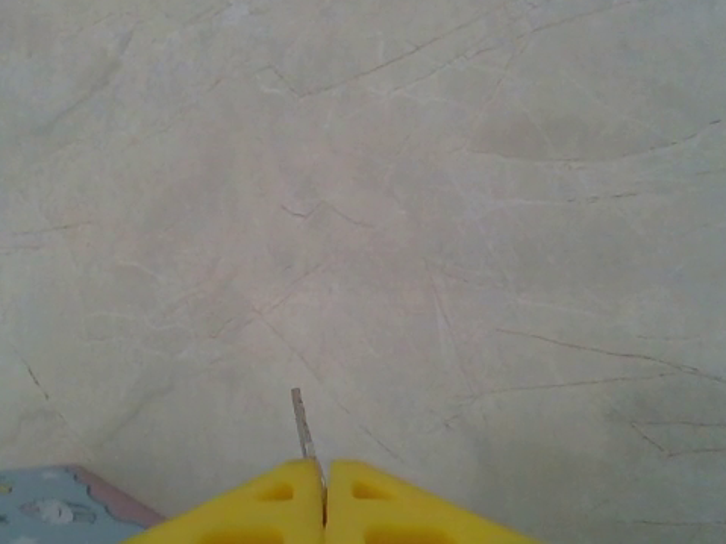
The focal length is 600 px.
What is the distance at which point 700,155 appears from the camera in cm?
13.6

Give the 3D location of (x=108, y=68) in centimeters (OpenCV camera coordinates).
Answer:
(-10.4, -8.3, 23.3)

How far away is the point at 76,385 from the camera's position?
7.97 inches

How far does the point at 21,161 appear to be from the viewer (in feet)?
0.81

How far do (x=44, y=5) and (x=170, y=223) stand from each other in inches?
5.96

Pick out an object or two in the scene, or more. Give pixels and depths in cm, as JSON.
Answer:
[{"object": "key", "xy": [303, 428], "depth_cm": 15.8}]

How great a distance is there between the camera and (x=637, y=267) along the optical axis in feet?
0.45

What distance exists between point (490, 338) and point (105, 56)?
0.19 metres

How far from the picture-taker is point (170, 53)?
0.22 meters

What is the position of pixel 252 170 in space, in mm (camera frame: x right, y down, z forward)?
(-36, -33, 189)

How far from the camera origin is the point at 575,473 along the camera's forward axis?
13.2 centimetres

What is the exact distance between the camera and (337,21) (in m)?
0.19

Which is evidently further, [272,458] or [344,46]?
[344,46]

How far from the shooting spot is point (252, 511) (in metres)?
0.07

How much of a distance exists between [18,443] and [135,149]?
0.12 meters

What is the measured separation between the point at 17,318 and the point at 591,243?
0.683ft

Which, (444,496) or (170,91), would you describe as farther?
(170,91)

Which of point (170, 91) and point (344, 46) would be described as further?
point (170, 91)
